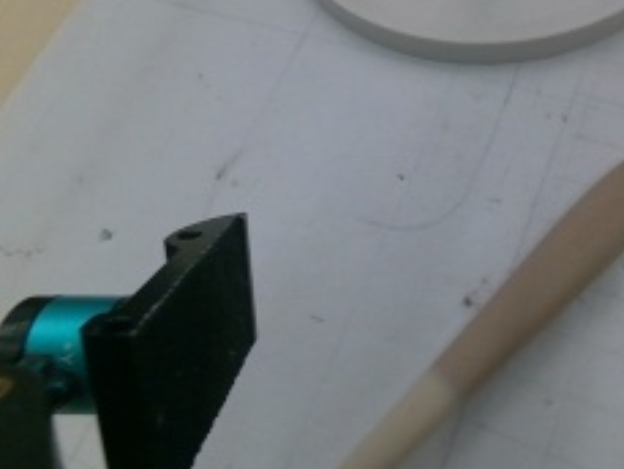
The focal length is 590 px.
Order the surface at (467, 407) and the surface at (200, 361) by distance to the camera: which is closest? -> surface at (200, 361)
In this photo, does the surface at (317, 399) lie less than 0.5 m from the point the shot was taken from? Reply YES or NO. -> YES
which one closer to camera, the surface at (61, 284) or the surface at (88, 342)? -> surface at (88, 342)
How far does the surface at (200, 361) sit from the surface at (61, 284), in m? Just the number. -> 0.191
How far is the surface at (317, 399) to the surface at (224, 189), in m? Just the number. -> 0.097
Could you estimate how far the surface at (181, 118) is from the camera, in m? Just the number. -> 0.278
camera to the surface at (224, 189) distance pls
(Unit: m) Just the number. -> 0.257
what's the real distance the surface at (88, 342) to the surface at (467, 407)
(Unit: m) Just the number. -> 0.154
